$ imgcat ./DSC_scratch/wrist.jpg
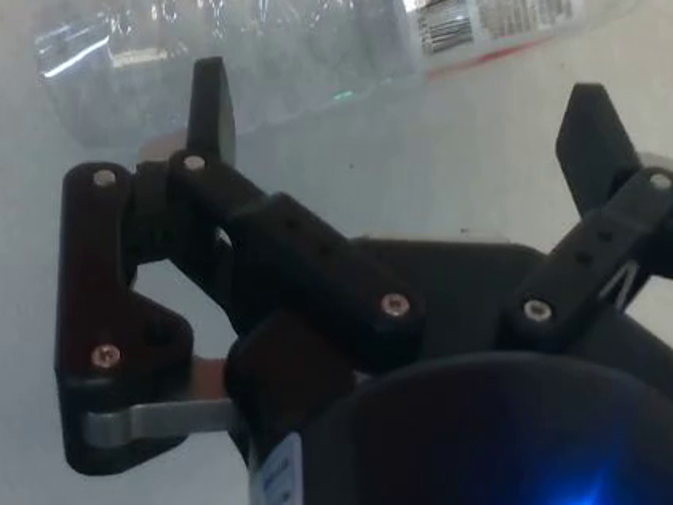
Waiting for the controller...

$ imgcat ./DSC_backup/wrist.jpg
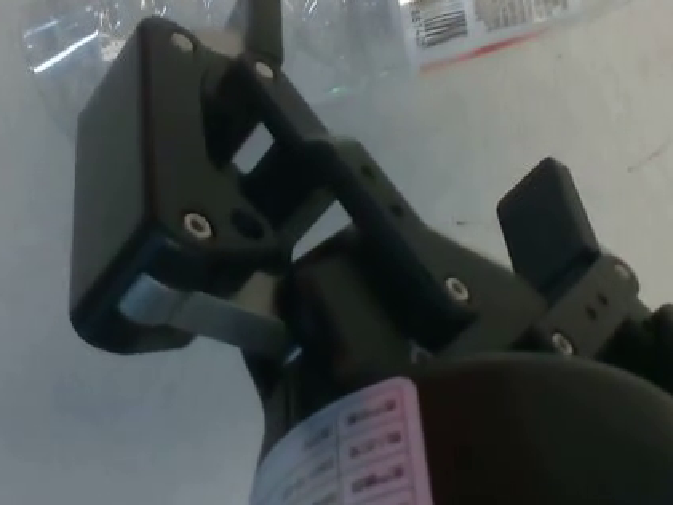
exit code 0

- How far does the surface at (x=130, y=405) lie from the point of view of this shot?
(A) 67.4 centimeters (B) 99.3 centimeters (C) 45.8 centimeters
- (C)
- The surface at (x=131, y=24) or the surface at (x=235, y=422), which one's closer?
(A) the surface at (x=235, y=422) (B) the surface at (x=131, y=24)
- (B)
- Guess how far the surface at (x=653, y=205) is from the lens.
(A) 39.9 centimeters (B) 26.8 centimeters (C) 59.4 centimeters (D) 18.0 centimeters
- (A)
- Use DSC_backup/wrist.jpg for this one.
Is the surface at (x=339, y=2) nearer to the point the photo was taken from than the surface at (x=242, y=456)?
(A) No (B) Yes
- (B)
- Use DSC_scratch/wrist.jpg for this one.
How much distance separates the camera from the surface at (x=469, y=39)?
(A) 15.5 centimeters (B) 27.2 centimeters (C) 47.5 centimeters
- (B)
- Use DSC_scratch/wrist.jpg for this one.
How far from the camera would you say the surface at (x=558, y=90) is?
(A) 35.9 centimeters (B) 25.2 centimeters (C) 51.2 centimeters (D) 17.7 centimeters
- (A)
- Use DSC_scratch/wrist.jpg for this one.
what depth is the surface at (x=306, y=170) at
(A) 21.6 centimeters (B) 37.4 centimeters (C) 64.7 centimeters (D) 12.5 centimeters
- (B)
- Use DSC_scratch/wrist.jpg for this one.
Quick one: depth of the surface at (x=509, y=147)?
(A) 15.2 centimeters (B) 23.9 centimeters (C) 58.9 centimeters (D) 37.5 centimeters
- (D)
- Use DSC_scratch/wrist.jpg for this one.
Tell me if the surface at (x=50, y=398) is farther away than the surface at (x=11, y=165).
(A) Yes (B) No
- (A)
